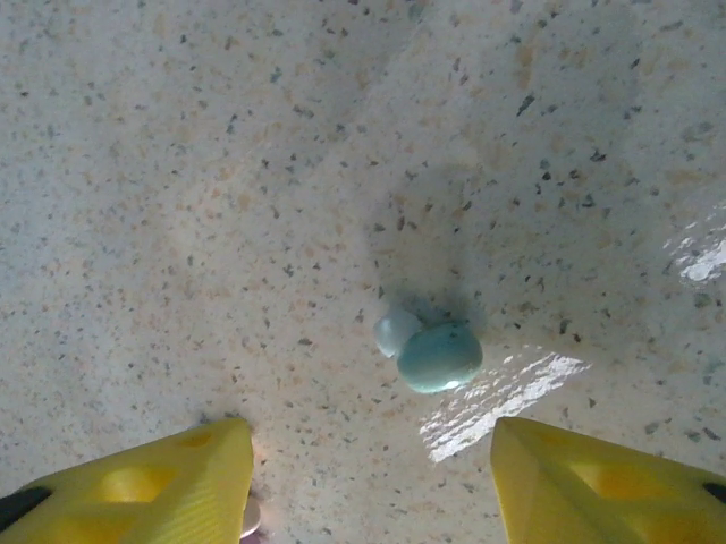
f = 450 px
Let me know the depth of the point at <38, 218>. Answer in cm. Reply in plain English. About 15.3 cm.
So how far is the point at <377, 187> from the point at <693, 143> (cm)? Reply in plain English. Somewhere around 6.4 cm.
What distance separates the point at <539, 83> from the camera (cm)? Reply in plain English. It's roughly 8.7 cm from the lens.
For the point at <262, 119> and the point at <693, 143>, which is farther from the camera? Reply in plain English. The point at <262, 119> is farther.
Estimate the distance from the camera to the point at <610, 120>. Answer in cm. Reply in plain English. 8.6 cm, roughly.
Find the distance between the point at <253, 315> and the camera. Answer in cm. Reply in plain English. I'd say 13.6 cm.
Camera distance of the point at <377, 187> (cm)? Reply in plain English. It's roughly 10.7 cm from the lens.
Straight-line distance, the point at <262, 119> to the point at <539, 83> (cm)? Reply in plain English. ~6.4 cm
